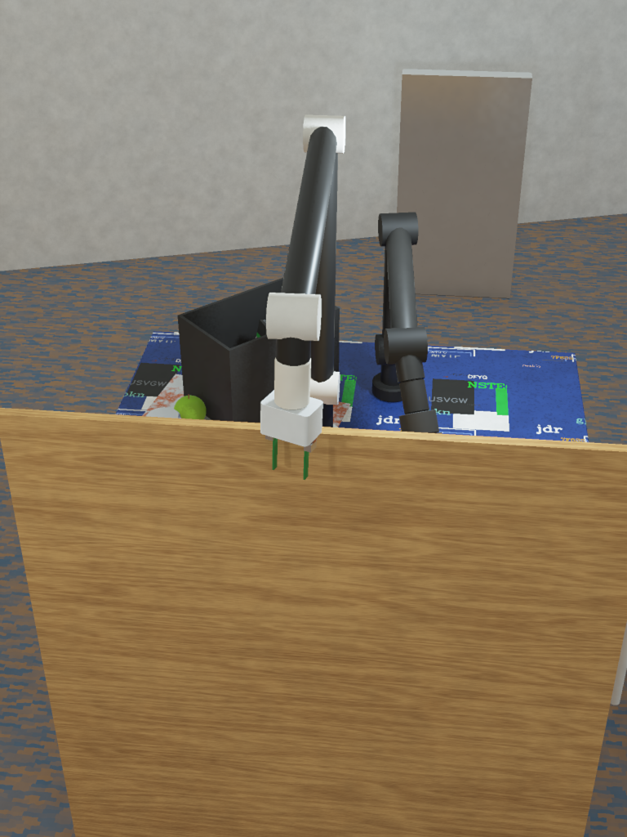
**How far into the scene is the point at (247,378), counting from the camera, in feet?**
Approx. 8 feet

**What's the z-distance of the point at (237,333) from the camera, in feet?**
Approx. 9 feet

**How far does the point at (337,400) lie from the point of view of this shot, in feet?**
Approx. 8 feet

